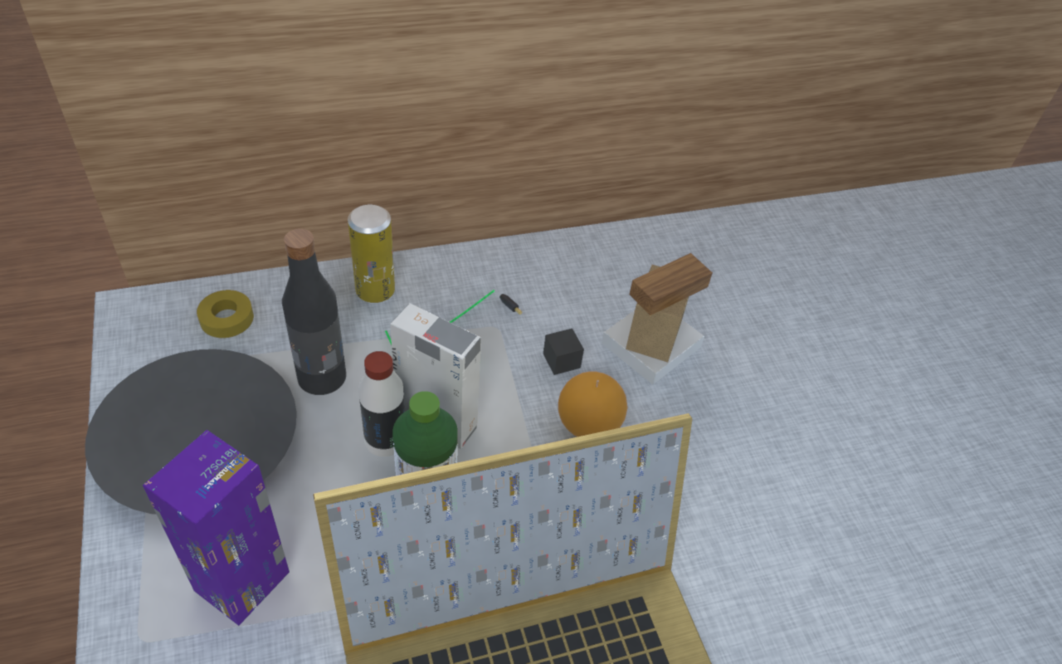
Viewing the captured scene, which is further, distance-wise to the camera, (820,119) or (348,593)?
(820,119)

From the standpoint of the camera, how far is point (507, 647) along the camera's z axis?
0.87m

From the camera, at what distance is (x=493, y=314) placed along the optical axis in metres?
1.18

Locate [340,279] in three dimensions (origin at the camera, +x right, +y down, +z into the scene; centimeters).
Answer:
(-26.1, -7.2, 120.3)

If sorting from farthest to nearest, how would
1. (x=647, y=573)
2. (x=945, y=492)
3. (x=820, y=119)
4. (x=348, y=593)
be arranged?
(x=820, y=119) > (x=945, y=492) > (x=647, y=573) > (x=348, y=593)

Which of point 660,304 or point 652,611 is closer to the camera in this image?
point 652,611

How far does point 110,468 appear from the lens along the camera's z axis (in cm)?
96.7

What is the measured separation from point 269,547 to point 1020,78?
1567 millimetres

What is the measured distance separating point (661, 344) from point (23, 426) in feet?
5.28

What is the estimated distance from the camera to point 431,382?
0.97 meters

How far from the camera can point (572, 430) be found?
3.358 ft

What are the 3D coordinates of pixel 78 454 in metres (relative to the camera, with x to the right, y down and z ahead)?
(-1.010, 0.273, 1.959)

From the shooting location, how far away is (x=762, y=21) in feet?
4.54

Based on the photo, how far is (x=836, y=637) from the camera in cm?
91.6

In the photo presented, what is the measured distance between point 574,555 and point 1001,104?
1.35 m

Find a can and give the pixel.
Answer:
(372, 253)

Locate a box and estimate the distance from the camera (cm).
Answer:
(220,524), 75.6 cm

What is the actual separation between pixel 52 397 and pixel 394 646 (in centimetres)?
155.4

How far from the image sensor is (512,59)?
51.60 inches
